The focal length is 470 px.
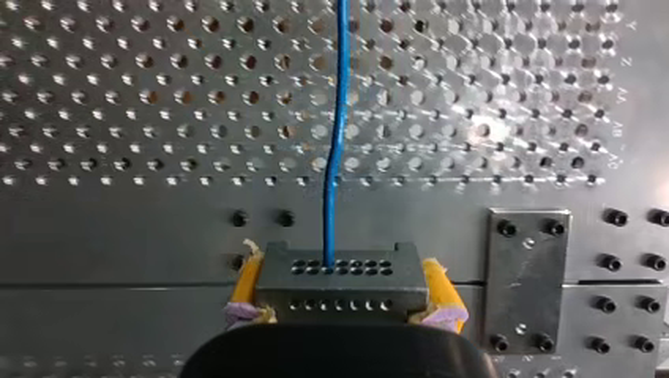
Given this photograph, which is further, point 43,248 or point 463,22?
point 43,248

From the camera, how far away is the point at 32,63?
10.87 inches

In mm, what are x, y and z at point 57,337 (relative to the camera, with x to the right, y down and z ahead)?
(-186, 91, 318)

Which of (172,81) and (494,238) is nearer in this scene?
(172,81)

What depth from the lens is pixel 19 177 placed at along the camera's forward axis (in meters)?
0.29

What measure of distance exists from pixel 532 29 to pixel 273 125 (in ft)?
0.53

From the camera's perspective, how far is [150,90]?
0.28 metres

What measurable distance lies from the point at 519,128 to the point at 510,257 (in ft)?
0.27

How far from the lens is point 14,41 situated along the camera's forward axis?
274 mm

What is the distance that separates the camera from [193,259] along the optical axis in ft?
1.01

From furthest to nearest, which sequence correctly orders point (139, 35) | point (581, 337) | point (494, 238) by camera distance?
point (581, 337) > point (494, 238) > point (139, 35)

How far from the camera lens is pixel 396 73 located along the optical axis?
0.28 meters

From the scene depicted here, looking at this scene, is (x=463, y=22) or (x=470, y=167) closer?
(x=463, y=22)

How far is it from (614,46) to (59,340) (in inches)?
15.61

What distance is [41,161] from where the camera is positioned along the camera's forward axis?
0.952ft

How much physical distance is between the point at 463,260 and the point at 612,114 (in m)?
0.13

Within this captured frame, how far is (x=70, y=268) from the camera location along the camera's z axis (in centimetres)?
30.7

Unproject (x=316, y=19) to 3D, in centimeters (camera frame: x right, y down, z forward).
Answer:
(-1.2, -10.5, 27.3)

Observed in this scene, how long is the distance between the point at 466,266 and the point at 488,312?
35mm

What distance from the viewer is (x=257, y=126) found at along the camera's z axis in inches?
11.31

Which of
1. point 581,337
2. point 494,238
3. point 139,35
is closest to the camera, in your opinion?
point 139,35

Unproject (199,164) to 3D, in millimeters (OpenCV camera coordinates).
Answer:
(-84, -23, 292)

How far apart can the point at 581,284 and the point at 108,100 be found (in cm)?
32.1
